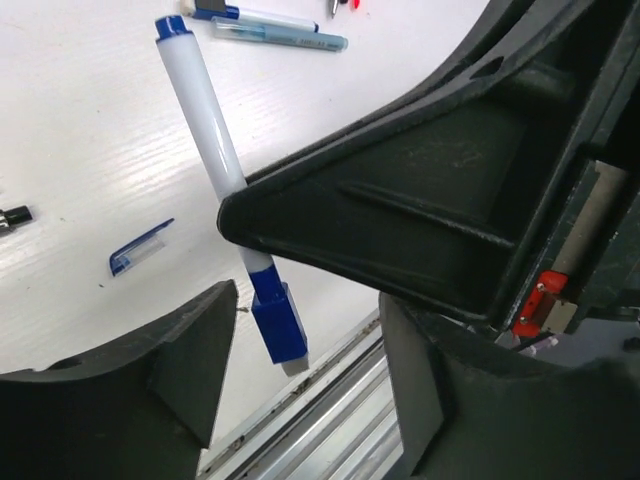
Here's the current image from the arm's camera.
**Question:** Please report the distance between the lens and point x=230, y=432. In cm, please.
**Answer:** 27.6

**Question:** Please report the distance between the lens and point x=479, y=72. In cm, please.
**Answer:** 9.7

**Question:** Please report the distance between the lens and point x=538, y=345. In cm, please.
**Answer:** 48.2

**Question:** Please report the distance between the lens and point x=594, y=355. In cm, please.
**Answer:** 55.5

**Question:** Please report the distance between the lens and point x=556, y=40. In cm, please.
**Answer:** 9.1

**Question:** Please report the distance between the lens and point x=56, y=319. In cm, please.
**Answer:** 22.4

